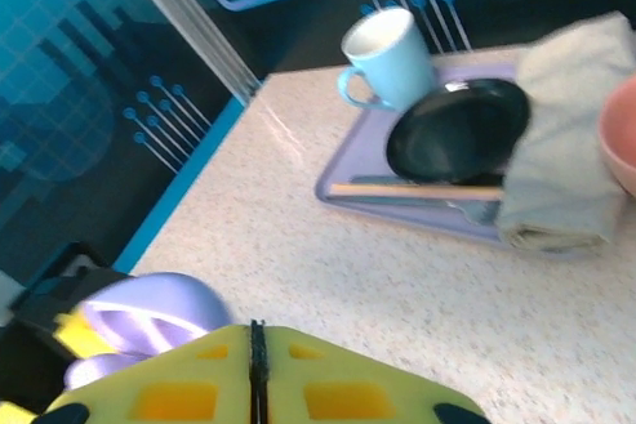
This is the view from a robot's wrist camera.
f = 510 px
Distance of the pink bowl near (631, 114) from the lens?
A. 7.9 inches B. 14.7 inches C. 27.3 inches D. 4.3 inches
B. 14.7 inches
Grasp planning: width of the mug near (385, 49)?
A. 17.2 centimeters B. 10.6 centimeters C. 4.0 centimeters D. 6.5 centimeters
B. 10.6 centimeters
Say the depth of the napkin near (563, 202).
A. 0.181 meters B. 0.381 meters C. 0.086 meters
B. 0.381 meters
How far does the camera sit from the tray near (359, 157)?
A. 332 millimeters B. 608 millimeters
B. 608 millimeters
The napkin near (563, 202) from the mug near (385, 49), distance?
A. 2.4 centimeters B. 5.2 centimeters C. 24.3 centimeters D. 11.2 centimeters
C. 24.3 centimeters
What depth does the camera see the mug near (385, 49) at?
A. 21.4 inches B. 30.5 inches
A. 21.4 inches
